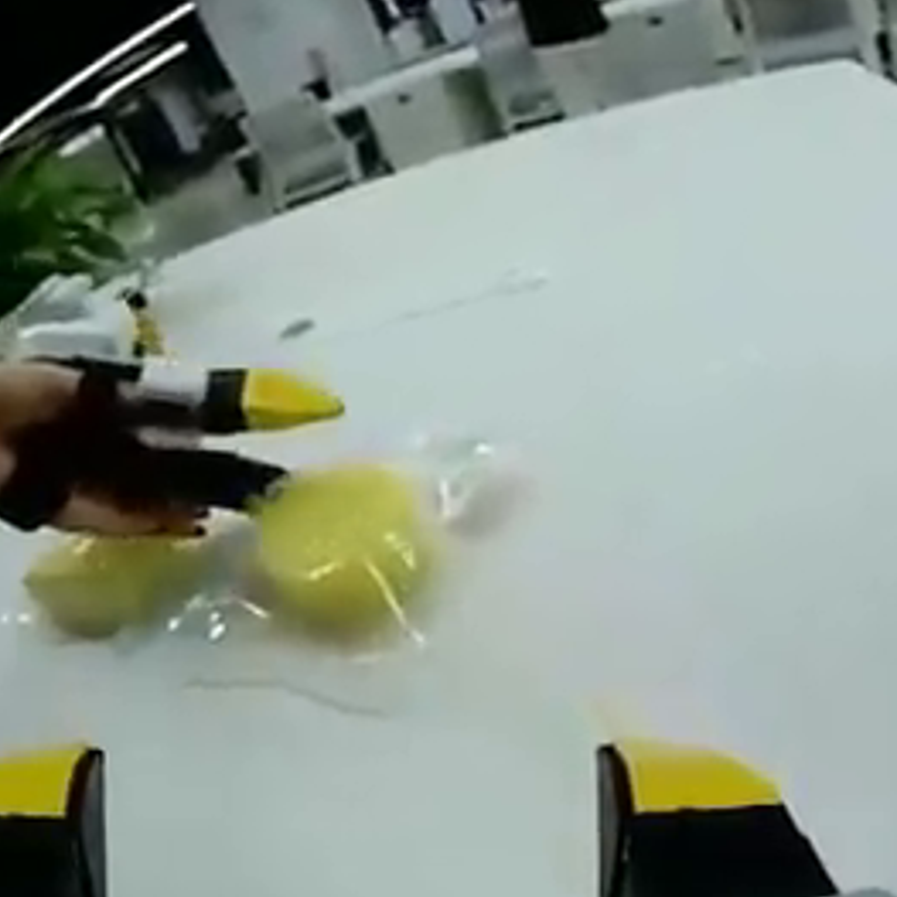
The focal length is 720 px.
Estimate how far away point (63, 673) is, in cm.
38.3
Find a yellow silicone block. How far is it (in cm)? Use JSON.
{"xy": [339, 537], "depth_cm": 31.7}
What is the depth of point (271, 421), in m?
0.350
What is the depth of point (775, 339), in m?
0.350
